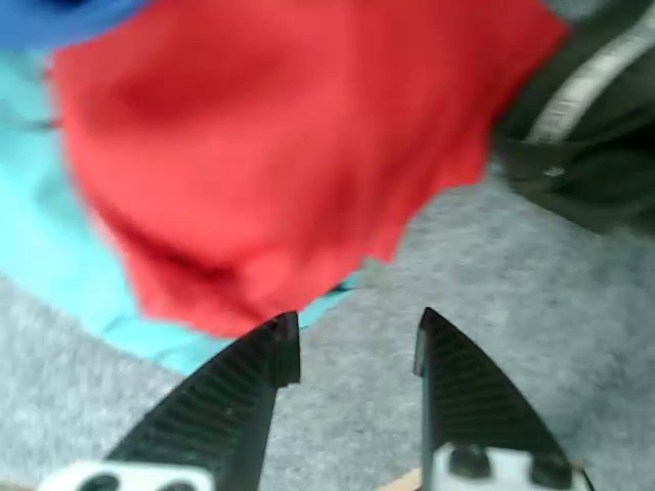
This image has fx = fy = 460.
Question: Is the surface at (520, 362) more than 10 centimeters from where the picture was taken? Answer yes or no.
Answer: yes

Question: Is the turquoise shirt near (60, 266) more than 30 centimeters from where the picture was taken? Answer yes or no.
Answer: no

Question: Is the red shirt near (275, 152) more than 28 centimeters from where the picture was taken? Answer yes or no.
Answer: no

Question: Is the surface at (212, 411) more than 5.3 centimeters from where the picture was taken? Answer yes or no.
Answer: yes

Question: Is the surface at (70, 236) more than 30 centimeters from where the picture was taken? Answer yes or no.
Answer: no

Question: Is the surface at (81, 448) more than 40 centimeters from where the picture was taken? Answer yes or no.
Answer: no

